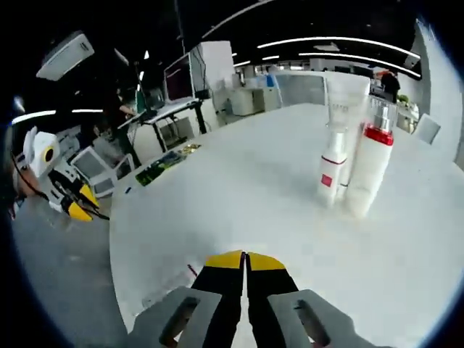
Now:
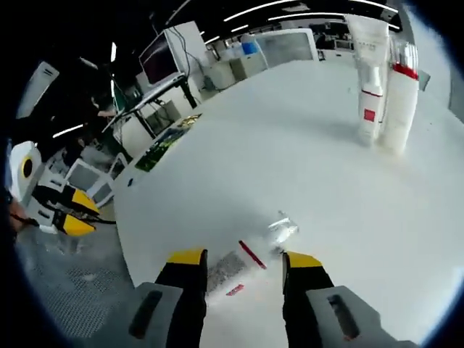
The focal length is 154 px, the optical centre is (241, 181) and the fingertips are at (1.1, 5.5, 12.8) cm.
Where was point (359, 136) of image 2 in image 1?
[319, 198]
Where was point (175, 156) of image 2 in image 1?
[168, 179]
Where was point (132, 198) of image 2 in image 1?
[126, 206]
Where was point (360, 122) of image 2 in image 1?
[319, 185]
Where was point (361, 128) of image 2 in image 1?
[319, 191]
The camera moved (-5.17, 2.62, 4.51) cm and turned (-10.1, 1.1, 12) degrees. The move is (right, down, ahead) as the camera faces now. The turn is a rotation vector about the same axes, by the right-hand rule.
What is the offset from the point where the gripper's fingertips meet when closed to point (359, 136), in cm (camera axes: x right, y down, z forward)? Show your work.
In image 1: (319, 198)
Lens distortion: too large to triangulate
Estimated depth ≈ 15.6 cm
Right of the camera ≈ 16.0 cm
Down from the camera ≈ -6.1 cm
From the fingertips = (right, down, depth) − fingertips = (16.0, -6.1, 15.6) − (1.1, 5.5, 12.8) = (14.9, -11.6, 2.8) cm
Between the fingers? no
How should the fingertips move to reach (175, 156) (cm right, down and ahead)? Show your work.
In image 1: (168, 179)
Lens distortion: too large to triangulate
Estimated depth ≈ 28.0 cm
Right of the camera ≈ -13.2 cm
Down from the camera ≈ -4.9 cm
From the fingertips = (right, down, depth) − fingertips = (-13.2, -4.9, 28.0) − (1.1, 5.5, 12.8) = (-14.3, -10.4, 15.2) cm
Between the fingers? no
